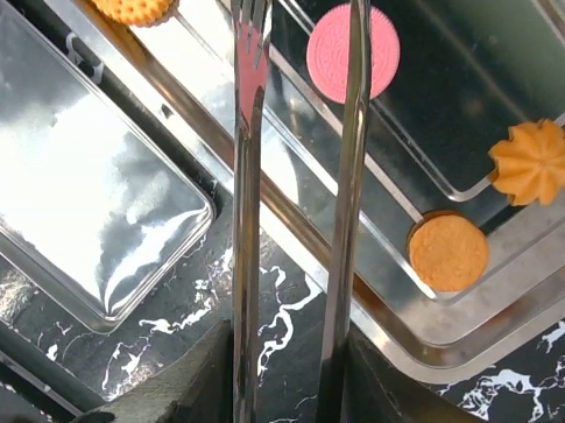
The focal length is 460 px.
The flower-shaped orange cookie seen at (535, 163) within 3 in of the fingers' ends?
=> Nope
Tell me if the tool tip is pointed at the round orange cookie seen at (449, 251) with no more than 1.9 in of miss.
=> Nope
Which way is the pink cookie seen at (327, 54) from the gripper, left or right?
=> Right
How far ahead of your fingertips is the pink cookie seen at (327, 54), counting only the way the gripper faces?
=> 6 in
